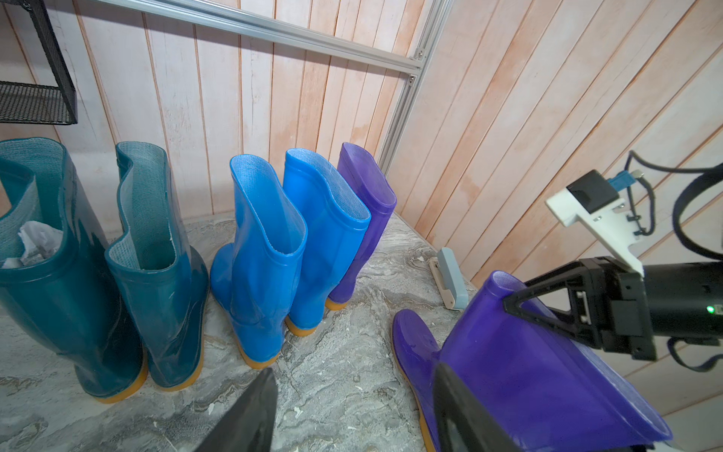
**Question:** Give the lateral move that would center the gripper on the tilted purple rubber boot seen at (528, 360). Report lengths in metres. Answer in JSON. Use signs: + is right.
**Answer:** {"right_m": 0.184}

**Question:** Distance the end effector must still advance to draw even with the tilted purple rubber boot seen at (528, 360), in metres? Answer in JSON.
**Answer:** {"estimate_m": 0.120}

